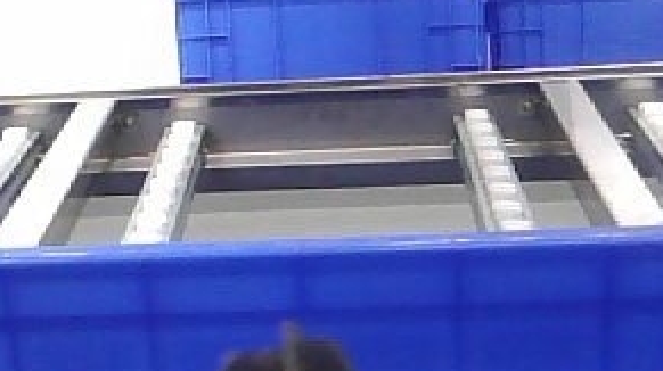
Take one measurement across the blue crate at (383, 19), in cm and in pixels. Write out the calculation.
Real span: about 41.4 cm
Edges: (178, 32), (481, 16)
Span in the image = sqrt((481 - 178)^2 + (32 - 16)^2) = 303 px
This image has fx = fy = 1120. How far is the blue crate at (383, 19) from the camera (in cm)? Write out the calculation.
Depth = focal length * real span / span in the image = 1120 * 41.4 / 303 = 153.0 cm
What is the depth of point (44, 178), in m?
0.99
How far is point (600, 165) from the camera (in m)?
0.96
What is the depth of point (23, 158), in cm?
113.1
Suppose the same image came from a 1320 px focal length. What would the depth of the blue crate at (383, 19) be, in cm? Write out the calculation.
Depth = focal length * real span / span in the image = 1320 * 41.4 / 303 = 180.4 cm
